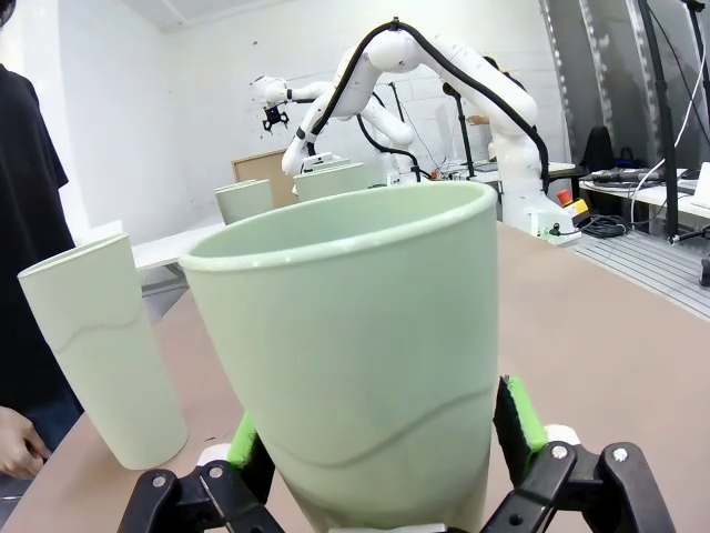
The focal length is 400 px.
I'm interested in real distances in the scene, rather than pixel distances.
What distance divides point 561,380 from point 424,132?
3.270 meters

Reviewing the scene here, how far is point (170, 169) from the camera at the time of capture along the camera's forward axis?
2929 mm

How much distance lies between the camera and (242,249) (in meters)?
0.122

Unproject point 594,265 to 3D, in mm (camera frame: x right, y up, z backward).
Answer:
(290, 11, -438)

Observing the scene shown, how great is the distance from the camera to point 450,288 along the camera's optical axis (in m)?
0.069

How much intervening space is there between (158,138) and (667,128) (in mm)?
3162

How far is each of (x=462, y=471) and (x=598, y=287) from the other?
0.377m

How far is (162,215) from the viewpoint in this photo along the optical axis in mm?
2633

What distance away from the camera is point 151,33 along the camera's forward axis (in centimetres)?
273.4

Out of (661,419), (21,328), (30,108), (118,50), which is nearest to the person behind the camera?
(661,419)

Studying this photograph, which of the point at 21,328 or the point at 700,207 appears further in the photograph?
the point at 700,207

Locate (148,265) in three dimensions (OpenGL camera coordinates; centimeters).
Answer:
(-63.4, 2.6, -110.2)

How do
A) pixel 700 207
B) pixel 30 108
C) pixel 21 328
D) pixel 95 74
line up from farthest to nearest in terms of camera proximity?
pixel 95 74 → pixel 700 207 → pixel 30 108 → pixel 21 328

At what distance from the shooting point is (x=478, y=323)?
7.6cm

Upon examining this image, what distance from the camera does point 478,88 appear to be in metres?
0.846

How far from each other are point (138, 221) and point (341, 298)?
258.6cm

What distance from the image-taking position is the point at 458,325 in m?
0.073

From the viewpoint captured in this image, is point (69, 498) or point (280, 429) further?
point (69, 498)

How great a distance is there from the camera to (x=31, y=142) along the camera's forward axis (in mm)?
501

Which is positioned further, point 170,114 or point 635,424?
point 170,114

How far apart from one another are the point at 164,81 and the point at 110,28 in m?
1.026

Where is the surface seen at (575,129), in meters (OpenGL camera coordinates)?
(2.206, 1.476, -3.503)

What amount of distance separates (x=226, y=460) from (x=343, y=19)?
3925 mm
